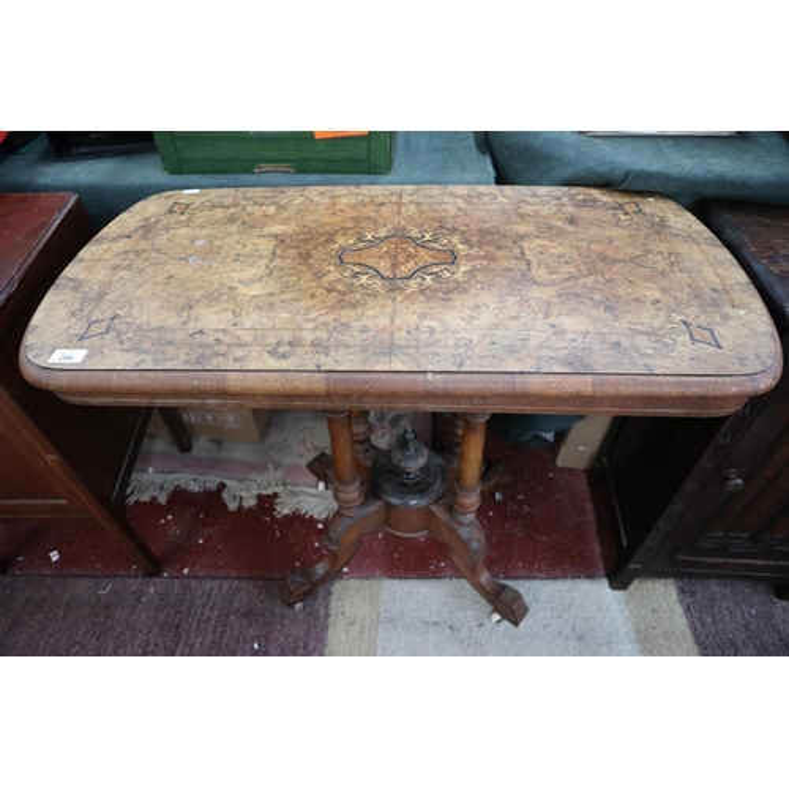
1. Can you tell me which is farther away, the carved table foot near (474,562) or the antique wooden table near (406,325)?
the carved table foot
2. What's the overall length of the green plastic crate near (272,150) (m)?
approximately 0.367 m
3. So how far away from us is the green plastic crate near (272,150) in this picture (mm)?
approximately 1125 mm
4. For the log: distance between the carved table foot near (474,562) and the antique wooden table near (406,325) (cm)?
approximately 50.5 cm
